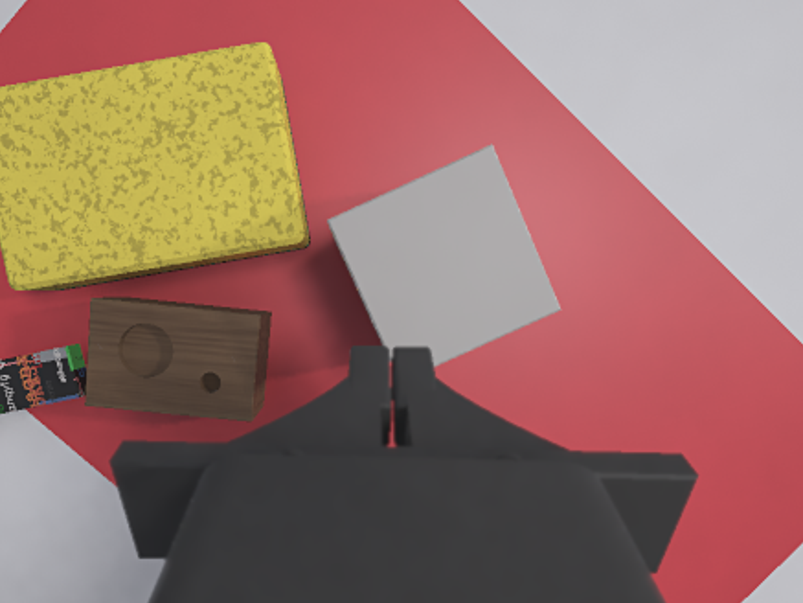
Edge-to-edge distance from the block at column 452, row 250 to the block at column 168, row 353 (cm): 4
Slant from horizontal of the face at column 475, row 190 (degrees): 0
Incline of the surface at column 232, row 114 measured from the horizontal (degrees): 0
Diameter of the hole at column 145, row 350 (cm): 2
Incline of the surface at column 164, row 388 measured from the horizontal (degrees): 0
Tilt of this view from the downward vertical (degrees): 6
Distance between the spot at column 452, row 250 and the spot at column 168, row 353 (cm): 12
